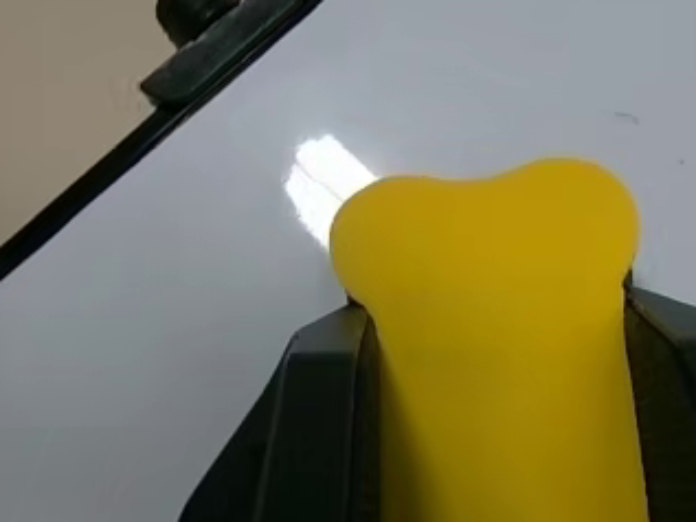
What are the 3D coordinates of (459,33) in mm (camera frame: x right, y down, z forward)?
(16, -33, 124)

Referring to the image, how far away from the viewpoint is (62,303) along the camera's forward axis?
0.117 metres

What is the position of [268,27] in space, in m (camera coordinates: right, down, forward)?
(-0.011, -0.034, 0.126)

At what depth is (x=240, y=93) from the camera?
12.4cm

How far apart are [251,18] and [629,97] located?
5.5 cm

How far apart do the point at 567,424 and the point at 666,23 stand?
6.4 cm

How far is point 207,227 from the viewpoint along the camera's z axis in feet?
0.390

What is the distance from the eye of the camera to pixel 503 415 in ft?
0.301

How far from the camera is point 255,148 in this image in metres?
0.122

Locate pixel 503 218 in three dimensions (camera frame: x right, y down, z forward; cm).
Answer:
(1.8, -0.5, 10.1)

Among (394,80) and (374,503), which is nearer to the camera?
(374,503)

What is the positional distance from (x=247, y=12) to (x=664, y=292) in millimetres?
69

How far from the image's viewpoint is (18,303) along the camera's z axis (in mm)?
117

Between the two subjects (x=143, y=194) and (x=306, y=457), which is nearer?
(x=306, y=457)

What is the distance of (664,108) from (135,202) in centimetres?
7.4

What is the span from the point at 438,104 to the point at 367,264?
0.106 ft

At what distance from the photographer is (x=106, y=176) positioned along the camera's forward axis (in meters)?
0.122

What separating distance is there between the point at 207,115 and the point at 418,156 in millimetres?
30

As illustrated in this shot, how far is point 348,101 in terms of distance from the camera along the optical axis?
0.403 ft

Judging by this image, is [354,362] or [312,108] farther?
[312,108]

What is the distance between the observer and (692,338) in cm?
8.1
